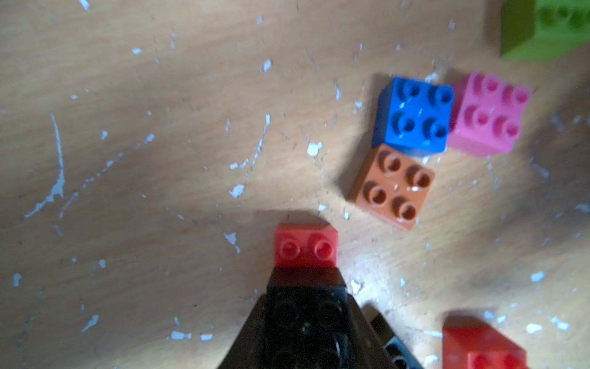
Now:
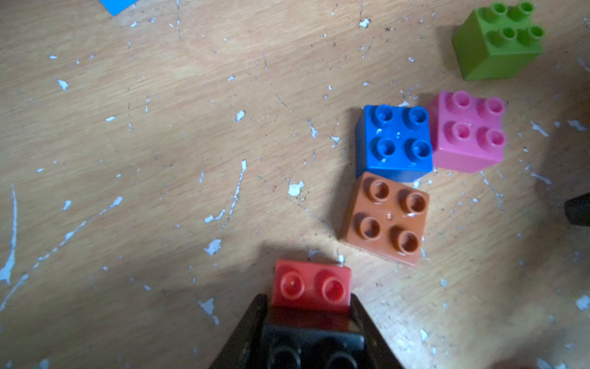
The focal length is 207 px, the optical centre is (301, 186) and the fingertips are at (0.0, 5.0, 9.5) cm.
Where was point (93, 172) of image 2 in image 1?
[125, 106]
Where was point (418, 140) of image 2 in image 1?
[438, 122]
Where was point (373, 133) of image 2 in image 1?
[397, 107]
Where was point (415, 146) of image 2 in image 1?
[433, 127]
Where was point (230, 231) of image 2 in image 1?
[252, 179]
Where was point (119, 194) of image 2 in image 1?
[152, 131]
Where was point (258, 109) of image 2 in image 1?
[286, 62]
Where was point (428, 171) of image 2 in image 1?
[439, 151]
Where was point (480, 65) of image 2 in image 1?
[521, 45]
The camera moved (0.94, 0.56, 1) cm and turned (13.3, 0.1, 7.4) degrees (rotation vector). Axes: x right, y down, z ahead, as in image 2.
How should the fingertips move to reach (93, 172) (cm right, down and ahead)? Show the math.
In image 1: (125, 106)
Lens distortion: small
With the camera's turn undone = (125, 106) rotated by (-13.3, -0.1, -7.4) degrees = (127, 179)
Disparity in x = 127 − 93 = 34 px
Pixels from centre = 127 − 301 = -174 px
Depth = (focal length × move right − pixels from centre × move ahead) / disparity = (207 × 0.94 − (-174) × 1) / 34 = (194.58 − (-174)) / 34 = 368.58 / 34 = 10.8 cm
Right of the camera = (x − centre x) × depth / focal length = (93 − 301) × 10.8 / 207 = -10.9 cm
Down from the camera = (y − centre y) × depth / focal length = (172 − 186) × 10.8 / 207 = -0.7 cm
From the fingertips = (right, down, depth) − fingertips = (-10.9, -0.7, 10.8) − (0.0, 5.0, 9.5) = (-10.9, -5.7, 1.3) cm
Between the fingers? no
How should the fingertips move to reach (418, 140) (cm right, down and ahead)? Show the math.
In image 1: (438, 122)
Lens distortion: small
With the camera's turn undone = (438, 122) rotated by (-13.3, -0.1, -7.4) degrees = (425, 156)
Disparity in y = 156 − 140 = 16 px
Pixels from centre = 156 − 186 = -30 px
Depth = (focal length × move down − pixels from centre × move ahead) / disparity = (207 × 0.56 − (-30) × 1) / 16 = (115.92 − (-30)) / 16 = 145.92 / 16 = 9.1 cm
Right of the camera = (x − centre x) × depth / focal length = (418 − 301) × 9.1 / 207 = 5.1 cm
Down from the camera = (y − centre y) × depth / focal length = (140 − 186) × 9.1 / 207 = -2.0 cm
From the fingertips = (right, down, depth) − fingertips = (5.1, -2.0, 9.1) − (0.0, 5.0, 9.5) = (5.1, -7.0, -0.4) cm
Between the fingers? no
